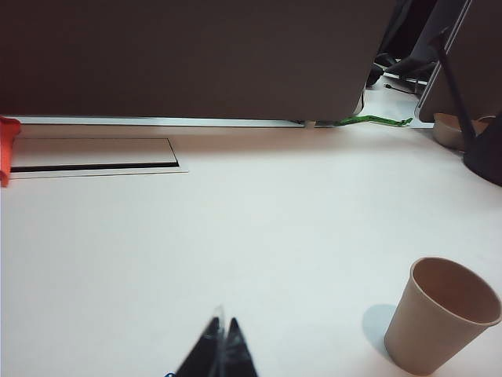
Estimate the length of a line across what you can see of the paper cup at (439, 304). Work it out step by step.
Actual size ≈ 10.8 cm
Edges: (385, 346), (478, 276)
Size in the image = √((478 - 385)² + (346 - 276)²) = 116 px
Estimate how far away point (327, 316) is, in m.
0.371
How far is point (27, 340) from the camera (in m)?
0.290
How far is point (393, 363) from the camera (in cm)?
34.1
